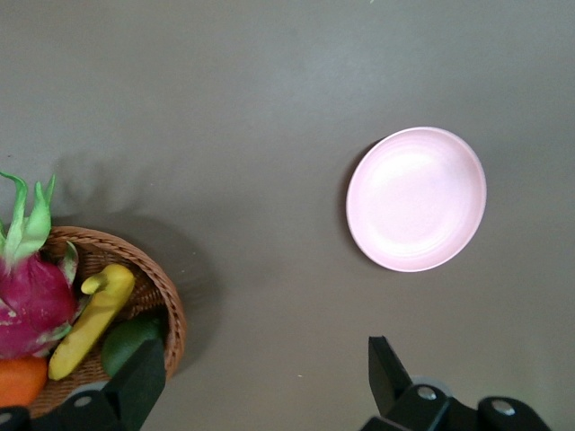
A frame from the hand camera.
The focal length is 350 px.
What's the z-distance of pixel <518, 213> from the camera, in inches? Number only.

20.3

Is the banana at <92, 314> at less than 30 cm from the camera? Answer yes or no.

No

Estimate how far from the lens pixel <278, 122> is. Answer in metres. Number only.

0.445

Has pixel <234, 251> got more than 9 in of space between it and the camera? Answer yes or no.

Yes

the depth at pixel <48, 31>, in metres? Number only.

0.392

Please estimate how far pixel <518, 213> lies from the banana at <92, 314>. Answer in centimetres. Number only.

59.9

